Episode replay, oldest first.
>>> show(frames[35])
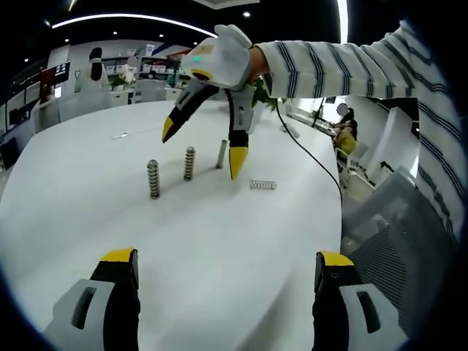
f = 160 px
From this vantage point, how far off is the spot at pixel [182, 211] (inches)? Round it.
8 inches
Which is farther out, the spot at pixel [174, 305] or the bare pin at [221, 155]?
the bare pin at [221, 155]
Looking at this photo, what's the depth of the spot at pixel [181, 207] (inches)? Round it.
8 inches
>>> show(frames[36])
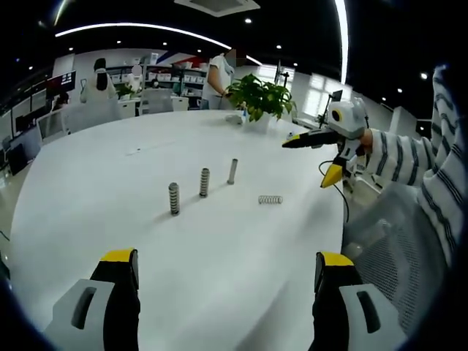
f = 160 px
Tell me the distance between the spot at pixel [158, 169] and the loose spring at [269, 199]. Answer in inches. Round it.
11 inches
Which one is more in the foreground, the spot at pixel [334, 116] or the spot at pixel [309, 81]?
the spot at pixel [334, 116]
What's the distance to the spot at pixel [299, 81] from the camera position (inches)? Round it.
168 inches
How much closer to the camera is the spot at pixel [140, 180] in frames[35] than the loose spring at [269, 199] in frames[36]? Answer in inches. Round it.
3 inches
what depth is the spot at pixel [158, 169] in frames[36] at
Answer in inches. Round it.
14 inches
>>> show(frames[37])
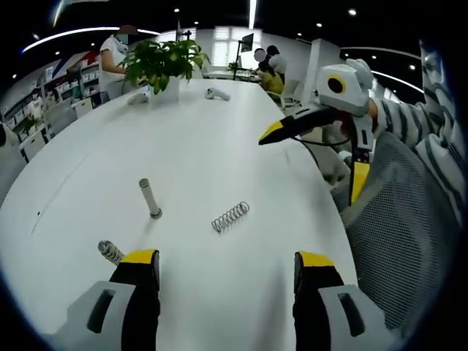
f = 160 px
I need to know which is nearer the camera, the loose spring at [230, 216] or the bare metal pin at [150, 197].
the bare metal pin
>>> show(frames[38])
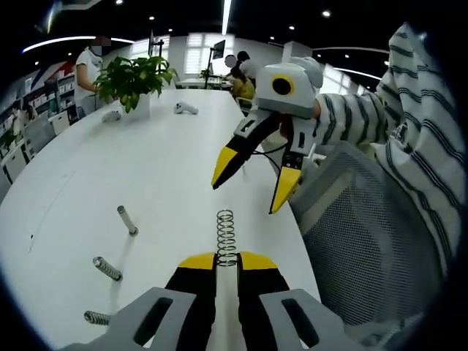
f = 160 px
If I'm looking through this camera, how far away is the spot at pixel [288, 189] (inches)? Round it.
6 inches
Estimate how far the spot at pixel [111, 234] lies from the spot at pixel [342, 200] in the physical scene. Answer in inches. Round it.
16 inches
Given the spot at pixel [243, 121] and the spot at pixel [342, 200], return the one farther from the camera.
the spot at pixel [342, 200]
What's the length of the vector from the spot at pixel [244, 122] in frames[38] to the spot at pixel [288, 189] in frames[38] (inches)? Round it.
4 inches
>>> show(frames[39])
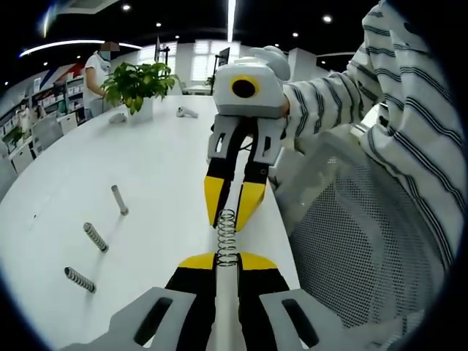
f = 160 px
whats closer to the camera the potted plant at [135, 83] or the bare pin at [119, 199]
the bare pin
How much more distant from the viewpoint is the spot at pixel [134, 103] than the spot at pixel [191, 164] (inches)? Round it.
6 inches
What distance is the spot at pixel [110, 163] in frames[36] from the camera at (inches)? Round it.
13 inches
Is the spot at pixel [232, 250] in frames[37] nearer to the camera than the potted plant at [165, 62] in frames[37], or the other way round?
the spot at pixel [232, 250] in frames[37]
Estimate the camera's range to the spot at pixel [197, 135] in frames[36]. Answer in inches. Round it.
25 inches
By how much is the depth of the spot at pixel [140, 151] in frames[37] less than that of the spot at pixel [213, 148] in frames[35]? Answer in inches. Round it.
4 inches
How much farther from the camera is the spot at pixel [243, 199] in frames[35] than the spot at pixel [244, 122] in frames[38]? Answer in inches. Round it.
2 inches
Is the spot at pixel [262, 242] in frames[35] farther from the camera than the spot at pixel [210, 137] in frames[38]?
no
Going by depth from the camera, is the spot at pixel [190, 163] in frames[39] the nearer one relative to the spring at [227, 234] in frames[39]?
no
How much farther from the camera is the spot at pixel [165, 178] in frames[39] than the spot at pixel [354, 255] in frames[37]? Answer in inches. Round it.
5 inches
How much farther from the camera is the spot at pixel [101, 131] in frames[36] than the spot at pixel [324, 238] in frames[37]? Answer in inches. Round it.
15 inches
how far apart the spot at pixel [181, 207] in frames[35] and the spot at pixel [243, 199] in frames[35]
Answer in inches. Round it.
4 inches
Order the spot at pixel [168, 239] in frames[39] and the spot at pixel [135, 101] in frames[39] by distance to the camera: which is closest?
the spot at pixel [168, 239] in frames[39]
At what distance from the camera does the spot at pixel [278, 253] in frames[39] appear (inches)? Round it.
8 inches
